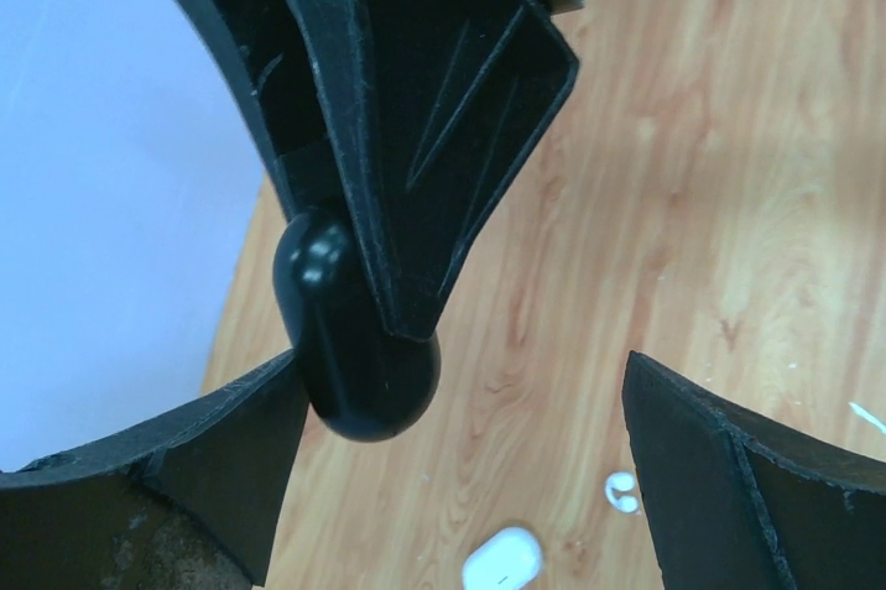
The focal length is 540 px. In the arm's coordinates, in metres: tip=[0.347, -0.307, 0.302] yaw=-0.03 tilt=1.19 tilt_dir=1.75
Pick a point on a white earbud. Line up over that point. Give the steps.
White earbud: at (620, 481)
Going straight down, the gripper lands at: (466, 360)
Error right in the image ≈ -0.013 m, ignoring height (the point only appears right of the landing spot because of the viewpoint)
Error up in the image ≈ -0.052 m
Image right, in the arm's axes = (cos(yaw), sin(yaw)) = (cos(-0.03), sin(-0.03)) = (1.000, -0.030)
Image up, in the arm's axes = (-sin(yaw), cos(yaw)) = (0.030, 1.000)
Move = error right * image right + error up * image up = -0.013 * (1.000, -0.030) + (-0.052) * (0.030, 1.000) = (-0.015, -0.052) m
New position = tip + move = (0.347, -0.307) + (-0.015, -0.052) = (0.332, -0.359) m
Distance to move = sqrt((-0.015)^2 + (-0.052)^2) = 0.054 m
Lined up already (within 0.02 m)? 0.054 >= 0.02, so no
